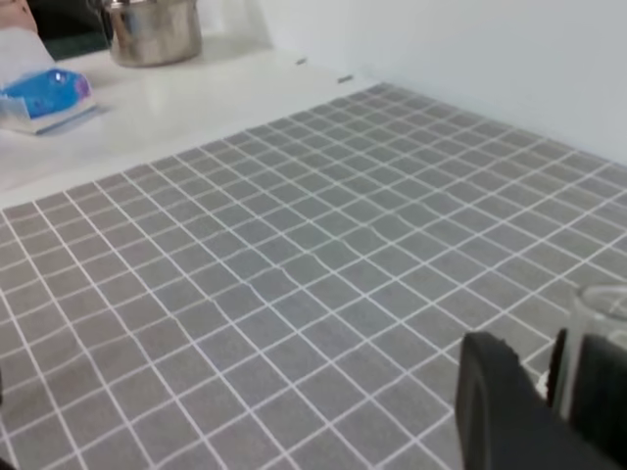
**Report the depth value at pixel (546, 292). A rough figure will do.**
53 centimetres.

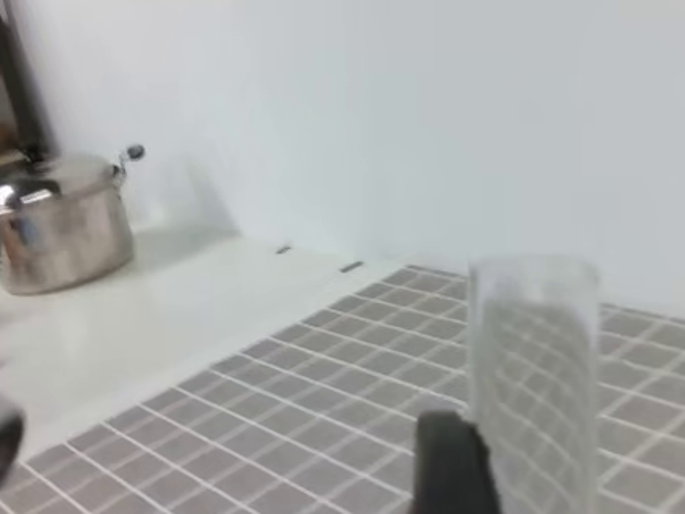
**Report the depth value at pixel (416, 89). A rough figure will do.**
99 centimetres.

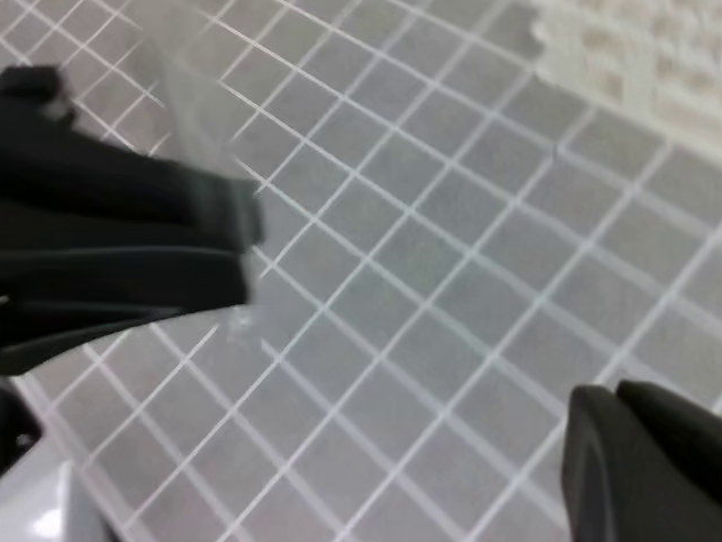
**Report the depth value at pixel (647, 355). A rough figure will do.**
34 centimetres.

